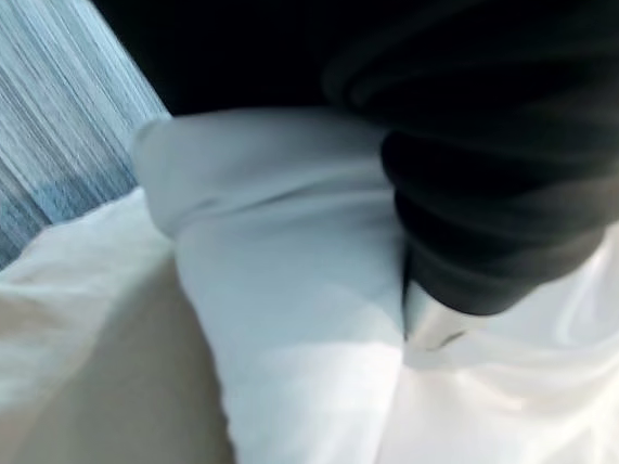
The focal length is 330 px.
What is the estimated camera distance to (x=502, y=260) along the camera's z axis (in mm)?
89

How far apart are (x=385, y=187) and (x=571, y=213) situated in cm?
4.8

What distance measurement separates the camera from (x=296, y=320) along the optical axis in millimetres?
109

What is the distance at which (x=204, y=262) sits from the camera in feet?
0.373

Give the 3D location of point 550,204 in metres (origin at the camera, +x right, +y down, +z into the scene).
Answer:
(0.056, -0.006, 0.074)

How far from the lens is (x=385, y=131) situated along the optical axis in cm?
9.5

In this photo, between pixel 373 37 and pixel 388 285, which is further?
pixel 388 285

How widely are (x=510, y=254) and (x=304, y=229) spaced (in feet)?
0.199

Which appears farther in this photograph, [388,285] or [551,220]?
[388,285]

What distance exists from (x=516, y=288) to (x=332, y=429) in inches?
2.89

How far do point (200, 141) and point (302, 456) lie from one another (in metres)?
0.105

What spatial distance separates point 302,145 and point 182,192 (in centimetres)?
4.1

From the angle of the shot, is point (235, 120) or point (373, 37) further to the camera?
point (235, 120)

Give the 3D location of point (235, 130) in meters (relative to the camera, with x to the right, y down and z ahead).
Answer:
(-0.021, -0.029, 0.097)

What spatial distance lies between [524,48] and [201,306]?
0.372 ft

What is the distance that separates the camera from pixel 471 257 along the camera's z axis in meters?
0.090

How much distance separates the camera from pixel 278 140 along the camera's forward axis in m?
0.097

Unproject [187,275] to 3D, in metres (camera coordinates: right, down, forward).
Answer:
(-0.044, 0.016, 0.121)

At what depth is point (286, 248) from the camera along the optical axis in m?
0.109

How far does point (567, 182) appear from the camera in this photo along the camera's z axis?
0.072 m

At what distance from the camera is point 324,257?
109mm
